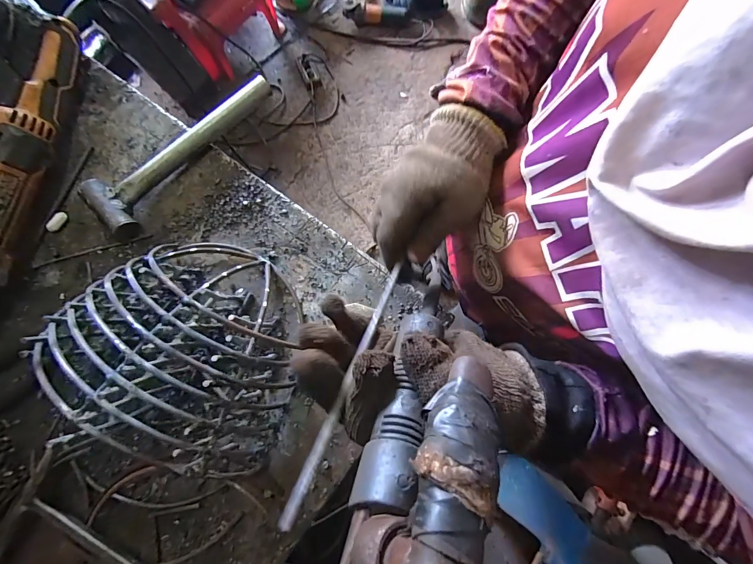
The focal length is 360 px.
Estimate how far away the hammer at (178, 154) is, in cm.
41.9
